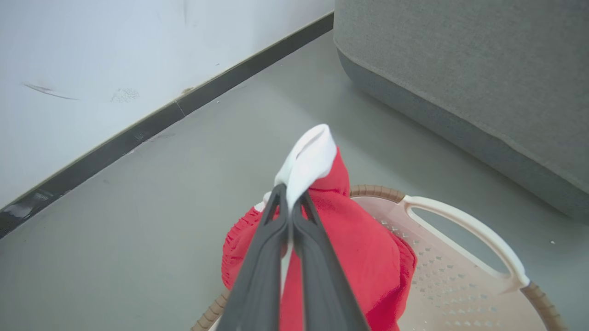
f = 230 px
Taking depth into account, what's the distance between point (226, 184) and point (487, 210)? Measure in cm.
I'd say 50.4 cm.
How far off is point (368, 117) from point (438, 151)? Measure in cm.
Roughly 16.6 cm in a straight line.
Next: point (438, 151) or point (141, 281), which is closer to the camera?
Point (141, 281) is closer to the camera.
